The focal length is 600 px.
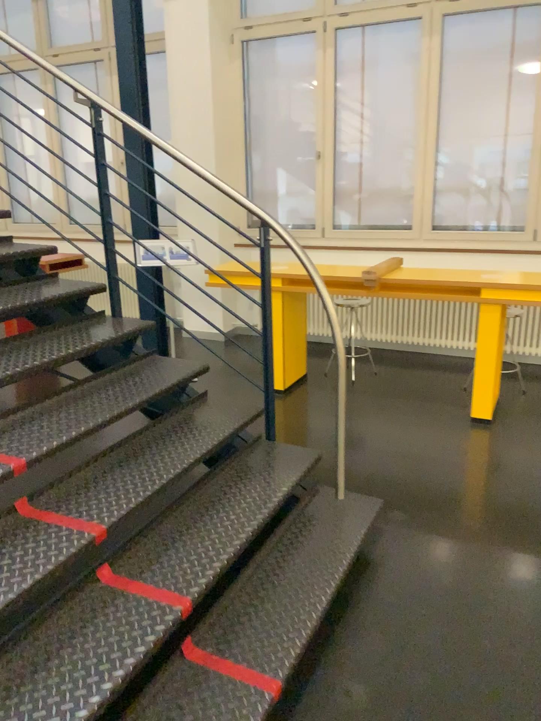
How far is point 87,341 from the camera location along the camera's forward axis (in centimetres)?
263

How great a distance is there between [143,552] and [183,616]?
13.0 inches

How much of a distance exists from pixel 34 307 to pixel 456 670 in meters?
2.37

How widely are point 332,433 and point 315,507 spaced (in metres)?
1.01

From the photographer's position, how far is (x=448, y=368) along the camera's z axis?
4766 millimetres

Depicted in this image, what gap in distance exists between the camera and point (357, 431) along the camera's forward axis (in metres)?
3.69

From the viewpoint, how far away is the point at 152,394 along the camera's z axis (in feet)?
8.34

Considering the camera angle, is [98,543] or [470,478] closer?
[98,543]

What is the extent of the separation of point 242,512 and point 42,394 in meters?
0.91

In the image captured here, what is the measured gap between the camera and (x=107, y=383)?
253 cm

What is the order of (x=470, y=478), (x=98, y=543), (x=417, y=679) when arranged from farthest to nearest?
(x=470, y=478) > (x=98, y=543) > (x=417, y=679)

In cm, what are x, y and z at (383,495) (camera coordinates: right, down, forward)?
(56, 70, 293)

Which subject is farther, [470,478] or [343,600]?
[470,478]

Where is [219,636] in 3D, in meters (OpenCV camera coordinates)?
(-0.15, 0.87, 1.84)

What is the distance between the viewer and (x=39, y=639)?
1.59 m

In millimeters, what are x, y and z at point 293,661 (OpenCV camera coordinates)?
(74, 967, 1876)

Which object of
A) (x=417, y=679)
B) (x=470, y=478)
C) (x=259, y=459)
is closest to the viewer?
(x=417, y=679)

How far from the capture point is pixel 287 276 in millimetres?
4227

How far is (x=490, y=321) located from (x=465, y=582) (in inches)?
68.7

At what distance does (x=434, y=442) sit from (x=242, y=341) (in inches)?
55.7

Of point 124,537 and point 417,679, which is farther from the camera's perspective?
point 124,537

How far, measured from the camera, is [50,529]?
1.78m

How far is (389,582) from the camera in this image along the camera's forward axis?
2305mm
